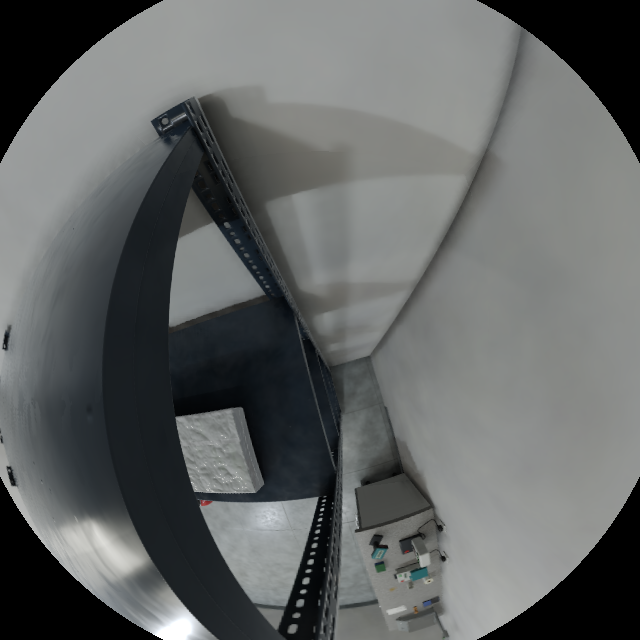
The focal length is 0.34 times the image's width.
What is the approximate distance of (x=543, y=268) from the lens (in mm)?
198

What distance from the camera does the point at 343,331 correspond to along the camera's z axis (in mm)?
1005

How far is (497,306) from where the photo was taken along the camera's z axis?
1.108 feet

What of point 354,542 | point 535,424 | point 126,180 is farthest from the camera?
point 354,542

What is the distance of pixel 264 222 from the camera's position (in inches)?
12.16

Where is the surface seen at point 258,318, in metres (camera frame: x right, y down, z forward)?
(-0.142, -0.003, 0.482)

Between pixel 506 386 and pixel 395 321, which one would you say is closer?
pixel 506 386

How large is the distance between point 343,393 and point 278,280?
5.883 ft

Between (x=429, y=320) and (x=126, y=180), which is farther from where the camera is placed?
(x=429, y=320)

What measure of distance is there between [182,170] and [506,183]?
433 mm

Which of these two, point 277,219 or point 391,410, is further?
point 391,410

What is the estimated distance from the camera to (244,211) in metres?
0.22

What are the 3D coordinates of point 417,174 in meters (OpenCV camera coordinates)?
(0.160, -0.238, 0.270)

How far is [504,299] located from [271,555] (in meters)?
3.08

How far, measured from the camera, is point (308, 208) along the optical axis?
30.6 cm

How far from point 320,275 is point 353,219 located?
0.585 feet

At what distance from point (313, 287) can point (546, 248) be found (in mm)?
515

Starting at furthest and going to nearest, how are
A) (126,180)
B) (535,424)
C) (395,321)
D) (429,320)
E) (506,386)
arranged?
(395,321) > (429,320) > (506,386) > (535,424) > (126,180)

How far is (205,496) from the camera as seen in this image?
34.4 cm

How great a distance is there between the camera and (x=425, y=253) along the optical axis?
51.5 centimetres

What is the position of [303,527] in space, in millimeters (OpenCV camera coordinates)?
(-172, 2162, 1487)

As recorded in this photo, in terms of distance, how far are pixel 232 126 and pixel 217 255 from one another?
0.755 feet

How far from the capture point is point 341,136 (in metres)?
0.20
